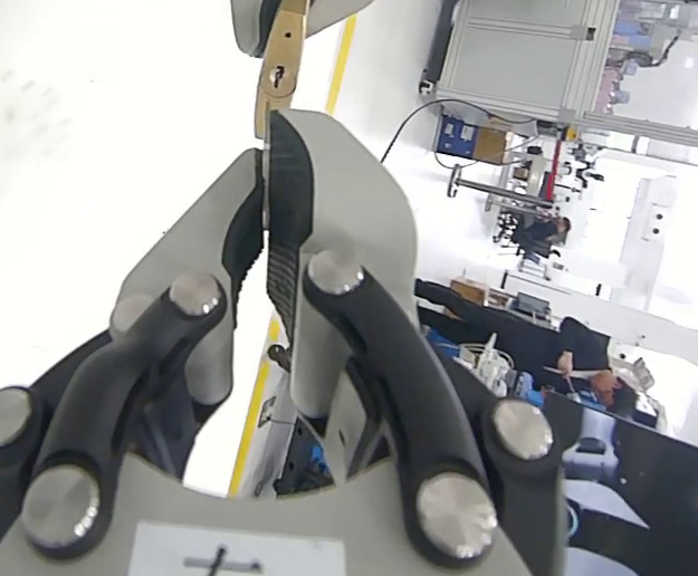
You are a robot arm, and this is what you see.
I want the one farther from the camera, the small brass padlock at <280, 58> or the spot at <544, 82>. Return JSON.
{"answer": "spot at <544, 82>"}
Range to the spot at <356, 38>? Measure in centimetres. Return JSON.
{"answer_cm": 221}
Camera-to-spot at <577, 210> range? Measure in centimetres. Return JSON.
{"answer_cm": 613}
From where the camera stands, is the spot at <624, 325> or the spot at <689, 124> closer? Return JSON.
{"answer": "spot at <689, 124>"}
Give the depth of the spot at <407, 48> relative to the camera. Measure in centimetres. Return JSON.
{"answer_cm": 281}
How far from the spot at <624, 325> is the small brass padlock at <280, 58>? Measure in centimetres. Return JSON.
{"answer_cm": 617}
